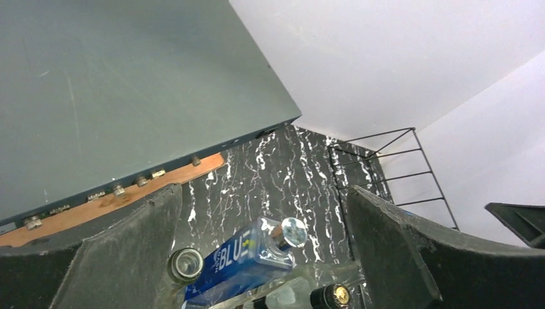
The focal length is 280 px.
- Width of the silver cap at column 288, row 234 please. Report lengths in mm. Return JSON.
- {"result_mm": 40}
- How far is the wooden board from me, looking through this camera (mm)? Return JSON.
- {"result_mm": 476}
- Along the viewing direction, how far away is the blue bottle (mm)? Return JSON.
- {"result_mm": 318}
- Measure how far the blue bottle at column 250, row 261 and the wooden board at column 82, row 214 are from each other. Report lengths in mm. Return JSON.
- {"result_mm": 341}
